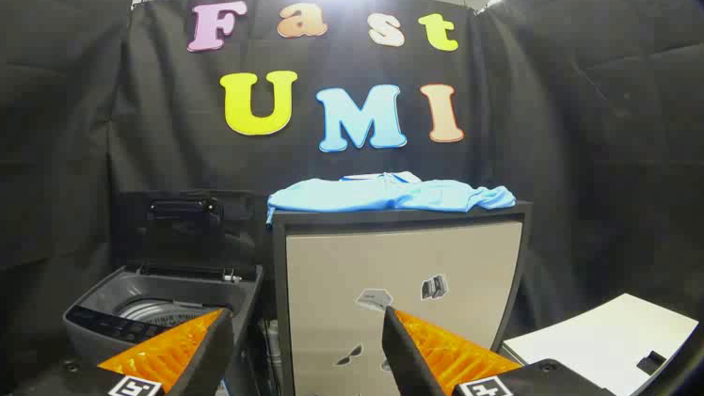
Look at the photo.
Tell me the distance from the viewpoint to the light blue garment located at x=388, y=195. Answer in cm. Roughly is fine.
40 cm.
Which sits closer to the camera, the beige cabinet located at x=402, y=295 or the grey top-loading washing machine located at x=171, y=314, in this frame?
The beige cabinet.
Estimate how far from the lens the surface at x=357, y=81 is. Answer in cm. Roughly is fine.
122 cm.
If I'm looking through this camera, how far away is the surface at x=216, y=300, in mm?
597 mm.
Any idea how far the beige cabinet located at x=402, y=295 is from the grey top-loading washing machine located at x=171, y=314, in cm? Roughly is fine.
53 cm.
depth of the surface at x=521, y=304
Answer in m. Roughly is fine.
1.07 m.
